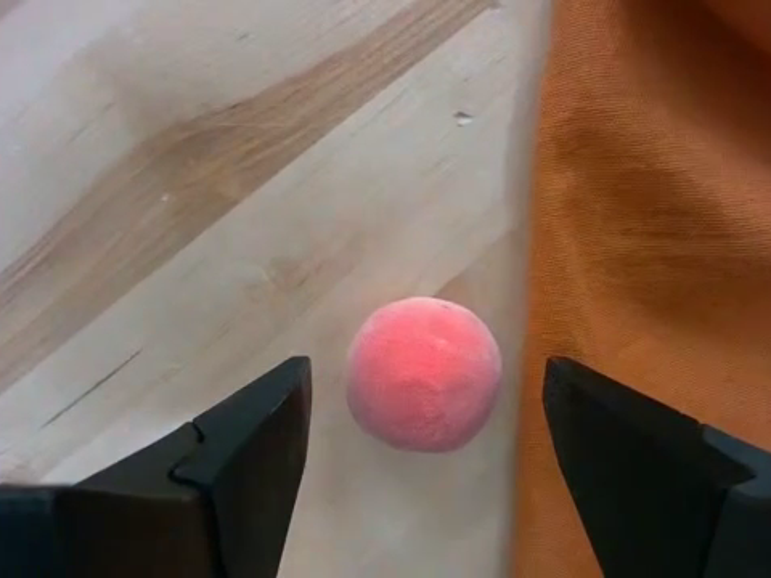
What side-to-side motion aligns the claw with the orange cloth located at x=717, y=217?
58 millimetres to the right
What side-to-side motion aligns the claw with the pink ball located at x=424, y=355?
3 millimetres to the left
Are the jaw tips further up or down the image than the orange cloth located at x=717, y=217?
Down
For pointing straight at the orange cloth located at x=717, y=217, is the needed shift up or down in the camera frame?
Up
